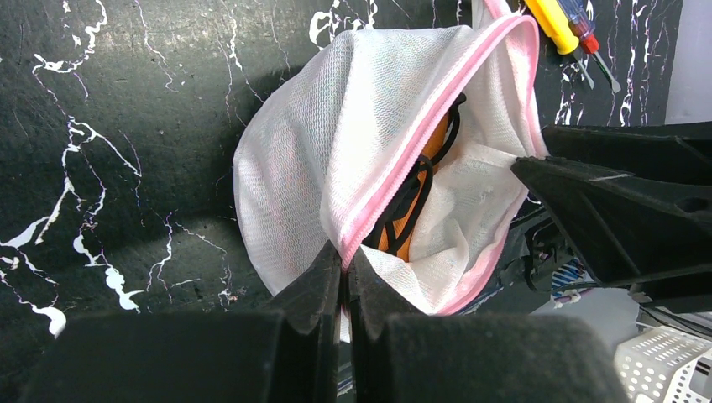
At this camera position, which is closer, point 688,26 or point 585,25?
point 585,25

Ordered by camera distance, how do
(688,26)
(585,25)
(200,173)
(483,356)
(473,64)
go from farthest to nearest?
(688,26) → (585,25) → (200,173) → (473,64) → (483,356)

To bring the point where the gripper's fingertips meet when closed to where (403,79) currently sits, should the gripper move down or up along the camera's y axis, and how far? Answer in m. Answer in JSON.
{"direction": "up", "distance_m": 0.067}

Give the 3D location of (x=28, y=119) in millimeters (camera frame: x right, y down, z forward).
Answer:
(-151, -40, 169)

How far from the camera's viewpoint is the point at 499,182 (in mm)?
211

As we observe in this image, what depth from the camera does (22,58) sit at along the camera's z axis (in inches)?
6.42

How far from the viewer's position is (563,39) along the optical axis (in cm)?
33.8

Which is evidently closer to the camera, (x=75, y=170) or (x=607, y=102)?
(x=75, y=170)

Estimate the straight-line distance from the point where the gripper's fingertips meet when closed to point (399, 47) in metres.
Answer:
0.086

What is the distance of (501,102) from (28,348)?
283 mm

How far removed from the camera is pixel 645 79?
46.3cm

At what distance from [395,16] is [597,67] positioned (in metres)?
0.283

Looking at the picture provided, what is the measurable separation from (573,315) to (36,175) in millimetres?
602

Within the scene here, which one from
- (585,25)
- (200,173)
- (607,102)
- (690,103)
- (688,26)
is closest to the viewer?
(200,173)

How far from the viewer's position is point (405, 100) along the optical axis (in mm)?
135

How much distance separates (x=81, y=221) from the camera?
0.188 m

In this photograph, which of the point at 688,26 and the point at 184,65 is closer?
the point at 184,65

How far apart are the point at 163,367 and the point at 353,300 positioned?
5.9 cm

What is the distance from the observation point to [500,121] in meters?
0.198

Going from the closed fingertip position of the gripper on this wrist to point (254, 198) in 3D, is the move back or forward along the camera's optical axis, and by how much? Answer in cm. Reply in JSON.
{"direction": "forward", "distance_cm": 2.1}

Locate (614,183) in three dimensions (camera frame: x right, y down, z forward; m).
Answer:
(0.122, -0.010, 0.166)

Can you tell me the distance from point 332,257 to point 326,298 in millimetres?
34

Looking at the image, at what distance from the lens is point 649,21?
436mm

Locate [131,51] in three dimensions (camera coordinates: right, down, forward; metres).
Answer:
(-0.111, -0.078, 0.183)

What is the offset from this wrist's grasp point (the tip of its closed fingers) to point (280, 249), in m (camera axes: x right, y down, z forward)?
(-0.030, 0.003, 0.019)

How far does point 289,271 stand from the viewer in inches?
6.61

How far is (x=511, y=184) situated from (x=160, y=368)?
21.0 centimetres
